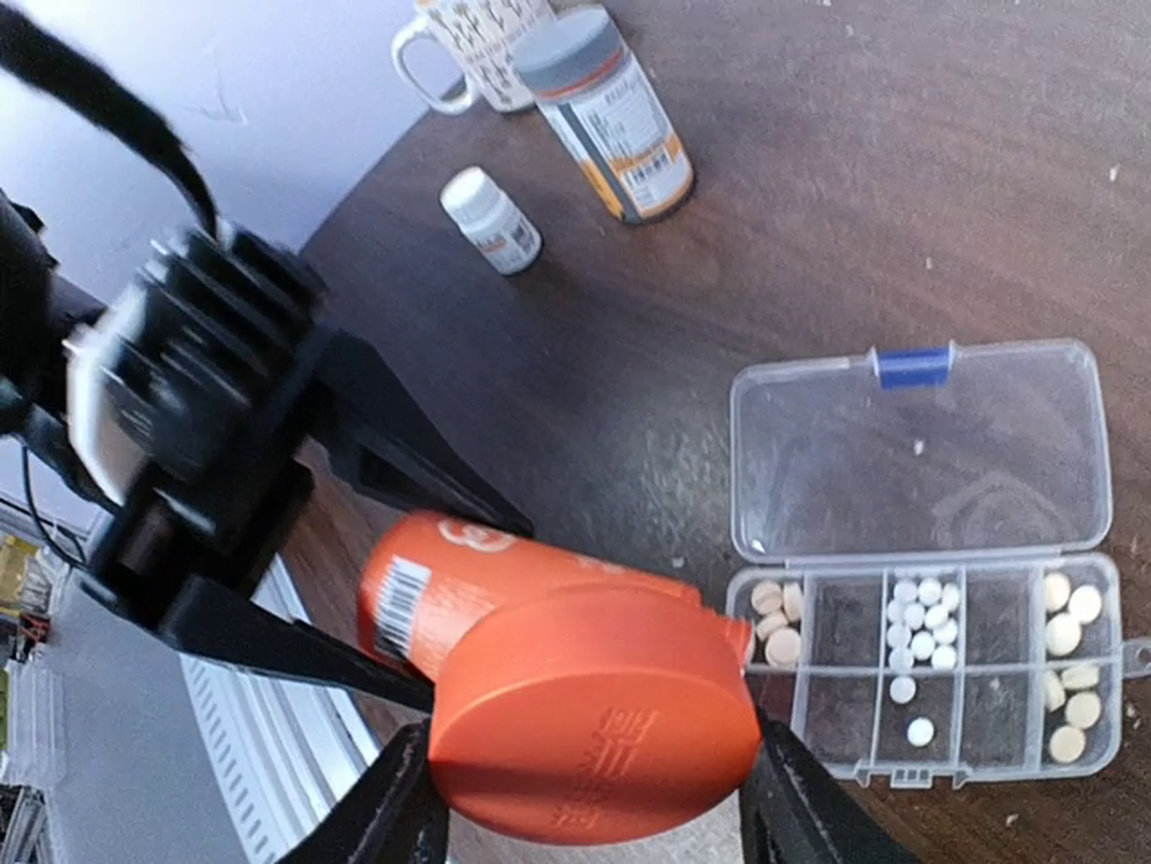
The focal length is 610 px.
Towing the orange cap at pixel (594,720) and the small white bottle at pixel (481,207) away from the lens together, is the small white bottle at pixel (481,207) the trailing one?
(a) no (b) yes

a

If the two objects were slid sideways until they lined up along the camera's line of sight, which would be blocked from view, the orange cap at pixel (594,720) or the patterned mug?
(a) the patterned mug (b) the orange cap

a

